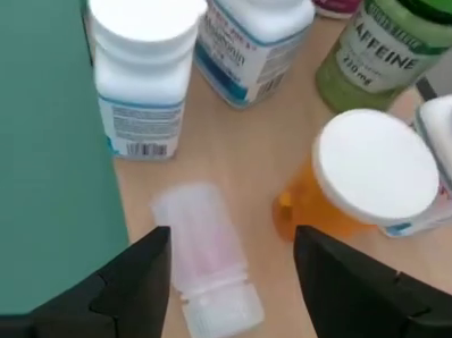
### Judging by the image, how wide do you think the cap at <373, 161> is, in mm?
44

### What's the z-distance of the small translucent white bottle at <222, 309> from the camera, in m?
0.164

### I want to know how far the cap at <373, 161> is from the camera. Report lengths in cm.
13.1

